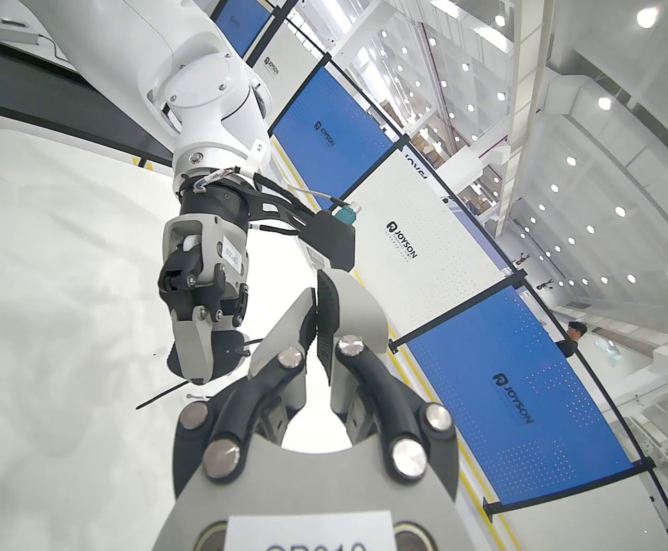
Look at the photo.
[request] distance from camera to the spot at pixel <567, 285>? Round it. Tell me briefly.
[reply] Somewhere near 5.0 m.
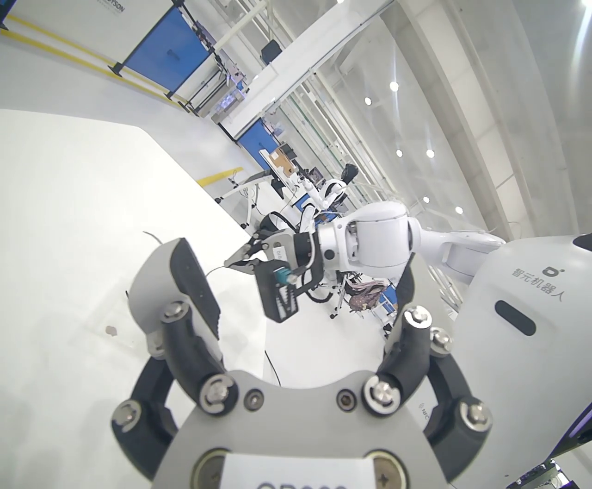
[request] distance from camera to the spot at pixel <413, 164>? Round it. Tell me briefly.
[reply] Somewhere near 5.1 m.
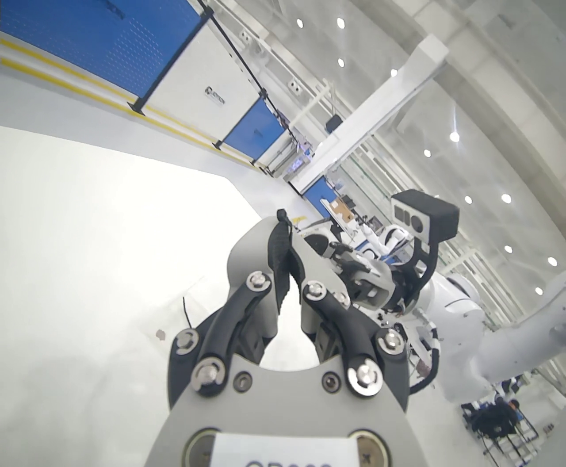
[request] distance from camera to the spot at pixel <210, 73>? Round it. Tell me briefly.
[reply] Somewhere near 2.3 m.
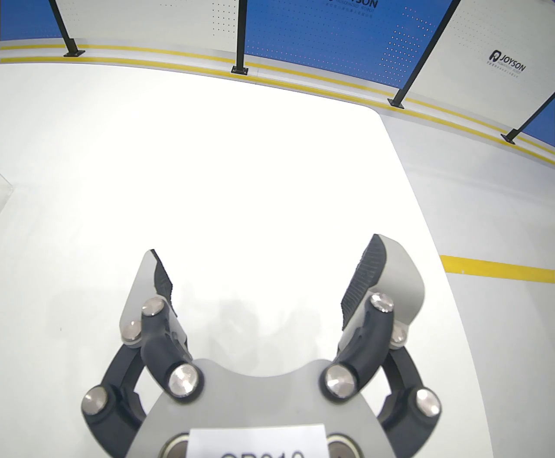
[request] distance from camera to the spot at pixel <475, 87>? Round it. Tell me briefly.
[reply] Somewhere near 1.8 m.
